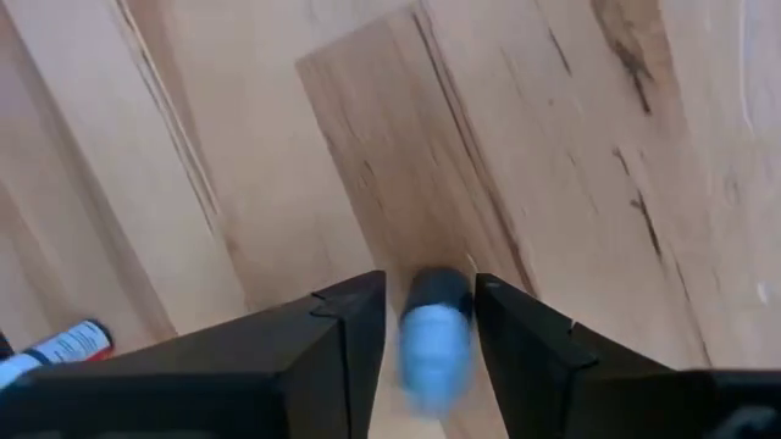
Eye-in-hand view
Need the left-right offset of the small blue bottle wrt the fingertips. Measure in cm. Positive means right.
-0.2

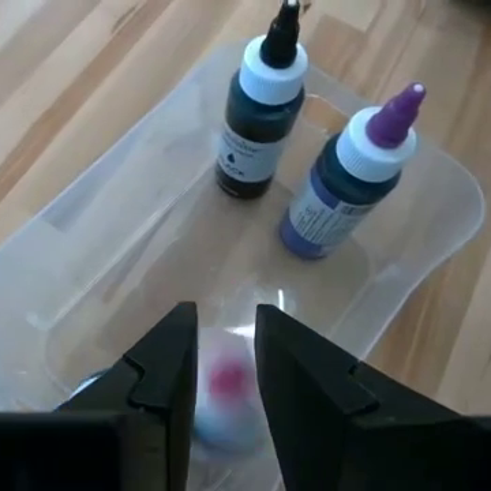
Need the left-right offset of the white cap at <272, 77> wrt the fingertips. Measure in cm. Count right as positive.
+2.3

